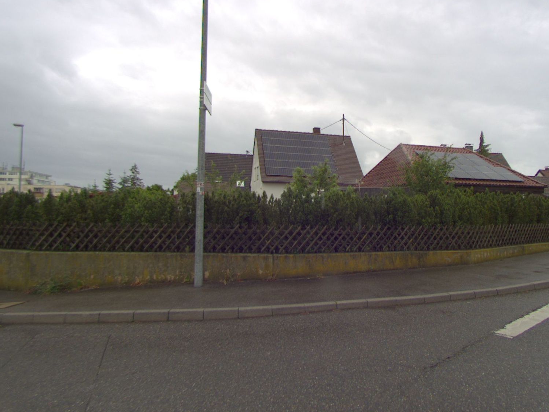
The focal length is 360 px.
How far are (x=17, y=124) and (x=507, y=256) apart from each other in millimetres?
33481

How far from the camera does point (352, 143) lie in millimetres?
34442

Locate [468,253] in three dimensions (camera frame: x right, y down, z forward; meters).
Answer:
(4.72, 1.10, 8.56)

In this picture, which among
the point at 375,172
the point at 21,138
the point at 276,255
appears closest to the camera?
the point at 276,255

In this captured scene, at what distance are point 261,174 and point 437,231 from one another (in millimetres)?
22219

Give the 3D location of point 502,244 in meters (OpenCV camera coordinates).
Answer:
(6.14, 0.99, 9.40)

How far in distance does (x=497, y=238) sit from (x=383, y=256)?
145 inches

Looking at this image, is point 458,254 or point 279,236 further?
point 458,254

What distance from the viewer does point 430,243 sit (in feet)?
28.6

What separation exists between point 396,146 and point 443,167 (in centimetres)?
867

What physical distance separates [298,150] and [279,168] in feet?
10.4

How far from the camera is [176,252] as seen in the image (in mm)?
7566

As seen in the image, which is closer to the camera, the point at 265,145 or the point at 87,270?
the point at 87,270

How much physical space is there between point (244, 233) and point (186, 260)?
134 cm

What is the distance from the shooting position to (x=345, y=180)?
102 ft

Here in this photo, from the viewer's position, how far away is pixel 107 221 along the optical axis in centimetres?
798

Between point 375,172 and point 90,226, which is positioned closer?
point 90,226

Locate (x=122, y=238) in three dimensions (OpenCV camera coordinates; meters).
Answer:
(-3.20, 0.64, 7.96)

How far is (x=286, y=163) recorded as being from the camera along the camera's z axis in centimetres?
3116

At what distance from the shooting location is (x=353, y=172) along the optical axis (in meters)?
32.1

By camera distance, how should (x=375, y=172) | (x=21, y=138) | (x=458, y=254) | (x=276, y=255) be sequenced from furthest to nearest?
1. (x=21, y=138)
2. (x=375, y=172)
3. (x=458, y=254)
4. (x=276, y=255)

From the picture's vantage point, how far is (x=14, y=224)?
321 inches

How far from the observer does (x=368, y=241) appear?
800 centimetres
